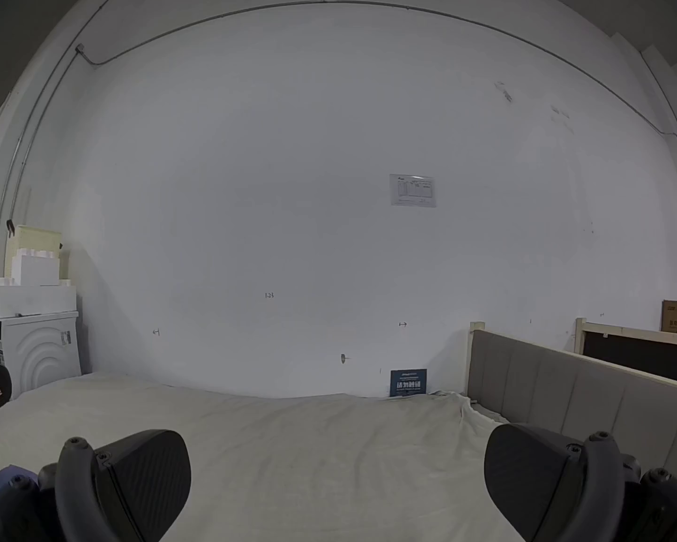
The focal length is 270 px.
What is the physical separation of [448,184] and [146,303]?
5.529 ft

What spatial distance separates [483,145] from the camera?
4.113 ft

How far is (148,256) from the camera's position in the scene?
1.202 meters

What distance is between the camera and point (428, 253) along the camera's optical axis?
1.201 m

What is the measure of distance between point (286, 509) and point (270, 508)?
0.122 feet

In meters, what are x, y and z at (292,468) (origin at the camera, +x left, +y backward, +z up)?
(0.122, -0.556, -0.506)

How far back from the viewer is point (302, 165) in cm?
123.8

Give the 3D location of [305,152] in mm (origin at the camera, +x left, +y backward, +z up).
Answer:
(165, -1244, 593)

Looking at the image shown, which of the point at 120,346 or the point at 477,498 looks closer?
the point at 477,498

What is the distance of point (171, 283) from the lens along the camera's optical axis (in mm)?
1188

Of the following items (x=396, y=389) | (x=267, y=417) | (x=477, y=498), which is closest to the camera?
(x=477, y=498)

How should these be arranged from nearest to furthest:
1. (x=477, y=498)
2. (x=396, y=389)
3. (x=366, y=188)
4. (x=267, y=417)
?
1. (x=477, y=498)
2. (x=267, y=417)
3. (x=396, y=389)
4. (x=366, y=188)

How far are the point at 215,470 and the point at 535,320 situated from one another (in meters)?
1.562

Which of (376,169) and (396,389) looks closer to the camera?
(396,389)

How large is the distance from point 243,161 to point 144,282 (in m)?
0.821

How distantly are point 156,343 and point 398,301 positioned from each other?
4.126 ft

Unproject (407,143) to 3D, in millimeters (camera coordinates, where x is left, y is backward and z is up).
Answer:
(-350, -1251, 660)

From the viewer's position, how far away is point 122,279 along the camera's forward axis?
1192mm

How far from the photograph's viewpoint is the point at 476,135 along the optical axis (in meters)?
1.259

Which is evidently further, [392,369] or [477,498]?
[392,369]

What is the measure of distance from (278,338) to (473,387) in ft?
2.942

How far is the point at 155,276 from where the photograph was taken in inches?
46.93

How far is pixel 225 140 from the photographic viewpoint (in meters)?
1.254
